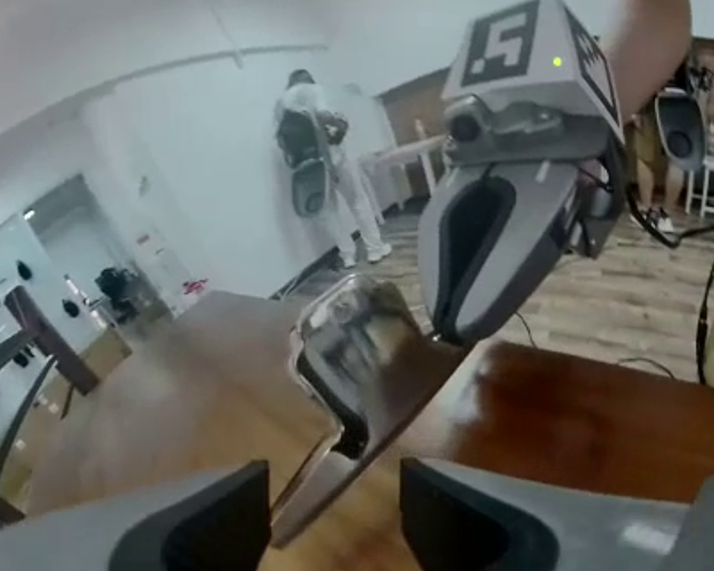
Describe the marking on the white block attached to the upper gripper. The white block has black, square-patterned fiducial markers on its faces.
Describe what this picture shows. A shiny bent metal object is held above a wooden table between gripper devices, with people in the background of a white-walled room.
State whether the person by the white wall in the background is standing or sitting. The person by the white wall is standing.
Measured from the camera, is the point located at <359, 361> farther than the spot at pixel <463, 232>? no
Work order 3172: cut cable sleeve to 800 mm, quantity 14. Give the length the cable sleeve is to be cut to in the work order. The cable sleeve is to be cut to 800 mm.
